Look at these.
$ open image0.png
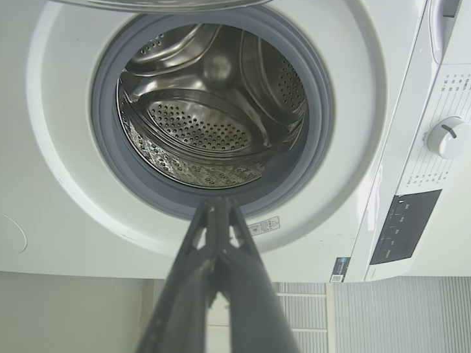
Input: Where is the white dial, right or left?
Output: right
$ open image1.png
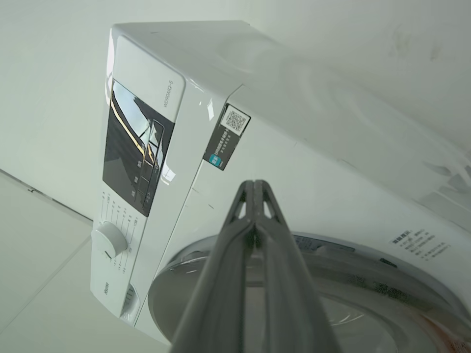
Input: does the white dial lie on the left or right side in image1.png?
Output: left
